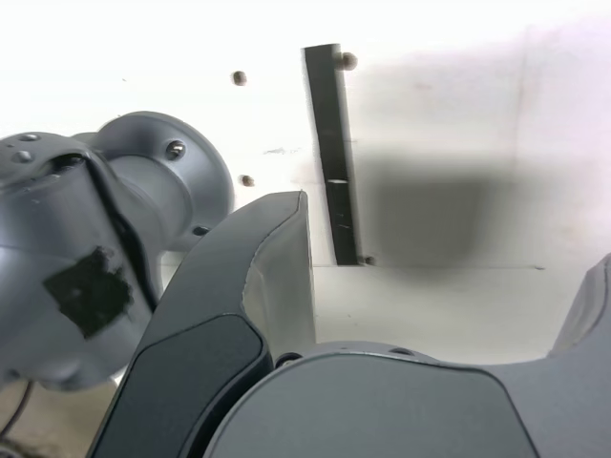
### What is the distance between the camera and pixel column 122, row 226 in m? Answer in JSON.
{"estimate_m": 0.191}

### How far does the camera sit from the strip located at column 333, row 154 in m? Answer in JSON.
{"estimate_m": 0.232}

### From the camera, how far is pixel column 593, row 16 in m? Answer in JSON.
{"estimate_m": 0.172}

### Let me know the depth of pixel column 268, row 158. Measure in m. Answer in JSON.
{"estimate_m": 0.243}

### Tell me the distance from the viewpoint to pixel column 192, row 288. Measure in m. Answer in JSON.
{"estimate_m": 0.082}

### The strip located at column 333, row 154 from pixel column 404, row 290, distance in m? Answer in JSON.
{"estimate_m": 0.118}

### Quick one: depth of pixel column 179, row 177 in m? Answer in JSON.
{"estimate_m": 0.239}

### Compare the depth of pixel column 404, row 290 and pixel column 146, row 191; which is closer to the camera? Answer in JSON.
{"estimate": "pixel column 146, row 191"}

